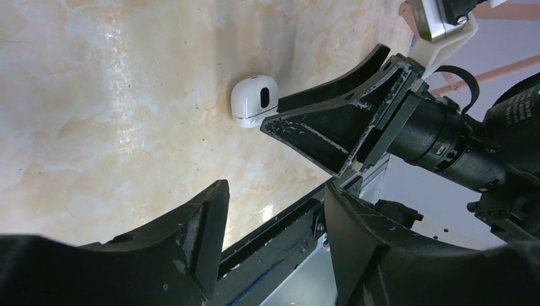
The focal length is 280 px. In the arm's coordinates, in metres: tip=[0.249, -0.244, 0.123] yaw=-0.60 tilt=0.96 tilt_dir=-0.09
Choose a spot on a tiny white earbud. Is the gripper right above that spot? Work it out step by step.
Tiny white earbud: at (255, 94)
Going straight down, the gripper lands at: (163, 138)
Error right in the picture ≈ 0.083 m
Error up in the picture ≈ 0.022 m
Picture right, in the arm's axes = (cos(yaw), sin(yaw)) = (cos(-0.60), sin(-0.60)) = (0.825, -0.565)
Picture up, in the arm's axes = (-sin(yaw), cos(yaw)) = (0.565, 0.825)
Move = error right · picture right + error up · picture up = 0.083 · (0.825, -0.565) + 0.022 · (0.565, 0.825) = (0.081, -0.029) m
New position = tip + move = (0.249, -0.244) + (0.081, -0.029) = (0.330, -0.273) m
Length of the move = √(0.081² + (-0.029)²) = 0.086 m
Lined up (within 0.02 m)? 0.086 ≥ 0.02, so no
